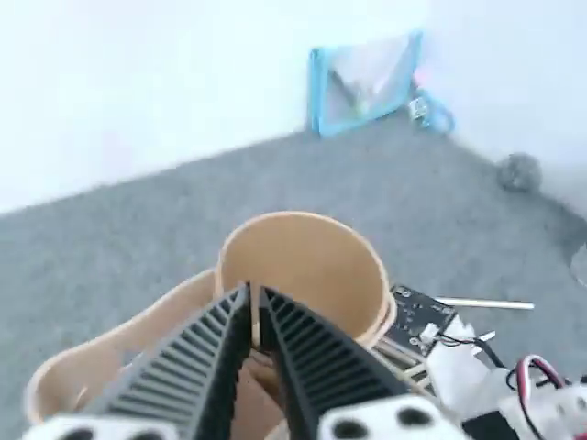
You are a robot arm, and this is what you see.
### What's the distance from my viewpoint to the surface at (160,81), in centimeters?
approximately 52.4 centimeters

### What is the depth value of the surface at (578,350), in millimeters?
approximately 418 millimeters

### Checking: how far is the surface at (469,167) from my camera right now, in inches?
approximately 24.9 inches

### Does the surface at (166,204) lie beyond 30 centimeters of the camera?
yes

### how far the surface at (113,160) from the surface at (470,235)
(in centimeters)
approximately 46.6 centimeters

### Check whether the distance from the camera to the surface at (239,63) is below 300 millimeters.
no

